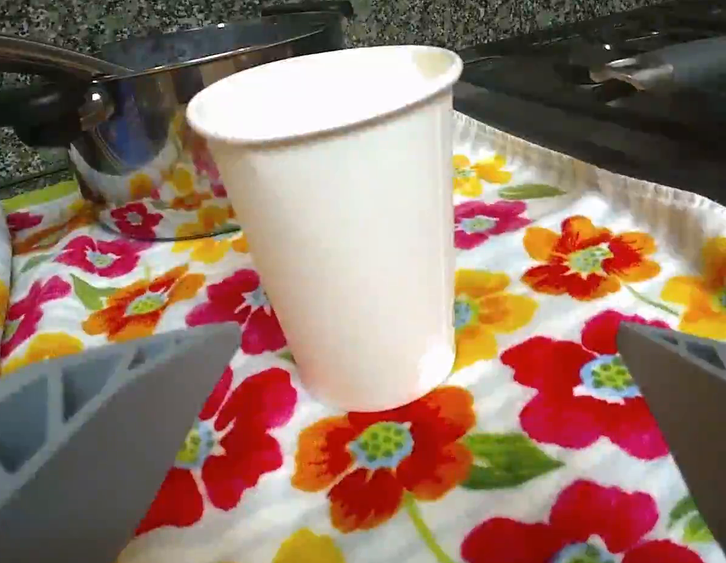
Operator: I want to know how far the point at (604, 111) is from the camera.
Robot: Approx. 37.0 cm.
Operator: In terms of distance from the camera, does the point at (157, 361) exceed the point at (613, 129)? Write 1 for yes and 0 for no.
Robot: 0
Operator: What is the distance between the camera and the point at (62, 134)?
Robot: Approx. 29.0 cm.
